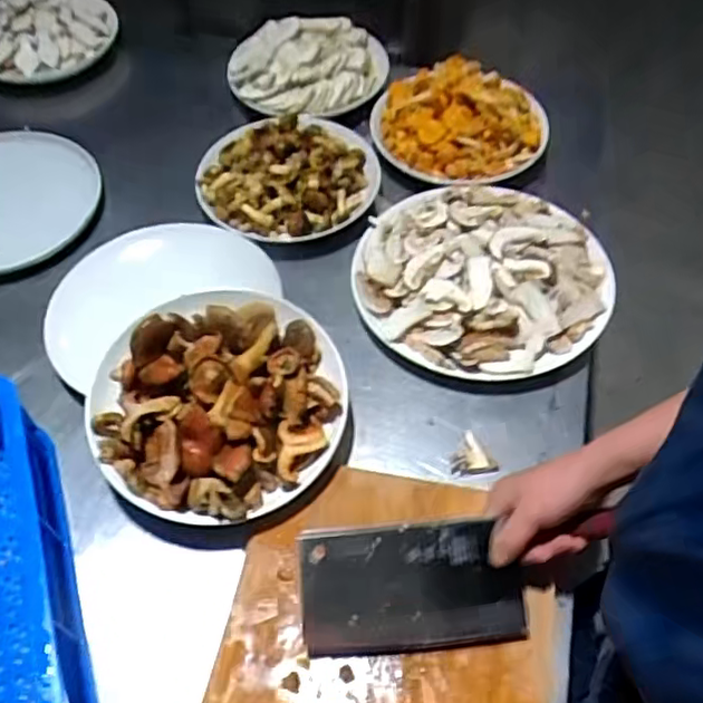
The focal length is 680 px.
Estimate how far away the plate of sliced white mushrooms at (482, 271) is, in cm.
80.5
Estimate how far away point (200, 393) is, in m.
0.628
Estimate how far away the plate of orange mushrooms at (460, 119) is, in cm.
95.0
